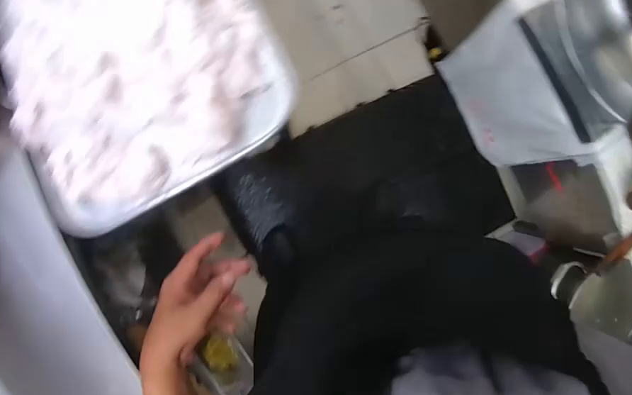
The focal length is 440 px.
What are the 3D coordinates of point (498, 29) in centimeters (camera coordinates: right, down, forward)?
(34.0, -31.1, 71.8)

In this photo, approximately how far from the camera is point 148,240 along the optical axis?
1.024 metres

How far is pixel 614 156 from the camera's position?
64.7 centimetres

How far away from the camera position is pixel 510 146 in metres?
0.912

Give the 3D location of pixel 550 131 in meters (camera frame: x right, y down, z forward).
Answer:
(0.453, -0.122, 0.748)

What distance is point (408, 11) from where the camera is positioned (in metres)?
1.280

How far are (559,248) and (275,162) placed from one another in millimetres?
969

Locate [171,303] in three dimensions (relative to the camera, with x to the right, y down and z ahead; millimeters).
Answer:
(-150, 111, 427)

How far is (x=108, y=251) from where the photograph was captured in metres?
0.918

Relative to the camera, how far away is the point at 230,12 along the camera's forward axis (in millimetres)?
500

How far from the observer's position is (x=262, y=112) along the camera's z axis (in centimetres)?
52.9

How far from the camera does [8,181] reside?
547mm

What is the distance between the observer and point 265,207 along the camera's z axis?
145.4 centimetres
